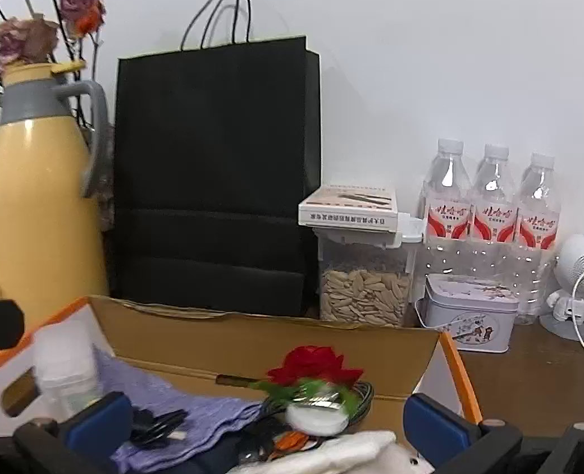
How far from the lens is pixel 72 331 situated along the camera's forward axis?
264 mm

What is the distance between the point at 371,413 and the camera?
0.32 metres

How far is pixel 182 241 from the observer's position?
0.50 metres

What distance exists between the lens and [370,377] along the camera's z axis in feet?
1.10

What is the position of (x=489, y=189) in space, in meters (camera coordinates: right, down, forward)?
(0.246, -0.066, 0.481)

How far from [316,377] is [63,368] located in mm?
163

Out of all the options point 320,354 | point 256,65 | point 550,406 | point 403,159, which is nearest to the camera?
point 320,354

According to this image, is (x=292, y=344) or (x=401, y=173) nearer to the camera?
(x=292, y=344)

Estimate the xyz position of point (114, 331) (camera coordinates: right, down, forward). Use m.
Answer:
(-0.169, 0.088, 0.367)

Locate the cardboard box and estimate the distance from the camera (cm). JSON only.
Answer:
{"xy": [268, 335], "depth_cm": 34.0}

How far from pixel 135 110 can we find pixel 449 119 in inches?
15.62

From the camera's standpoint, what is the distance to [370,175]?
544 mm

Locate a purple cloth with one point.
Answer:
(177, 402)

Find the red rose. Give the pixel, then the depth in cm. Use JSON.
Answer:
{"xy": [313, 367], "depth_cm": 24.4}

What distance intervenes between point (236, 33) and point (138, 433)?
0.52 metres

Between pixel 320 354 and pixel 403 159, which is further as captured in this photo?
pixel 403 159

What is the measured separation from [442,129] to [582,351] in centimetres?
33.5

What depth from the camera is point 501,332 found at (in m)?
0.42

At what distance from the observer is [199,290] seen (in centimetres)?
49.9

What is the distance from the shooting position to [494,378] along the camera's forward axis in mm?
371

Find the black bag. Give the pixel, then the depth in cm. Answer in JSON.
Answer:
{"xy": [214, 179], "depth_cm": 47.4}
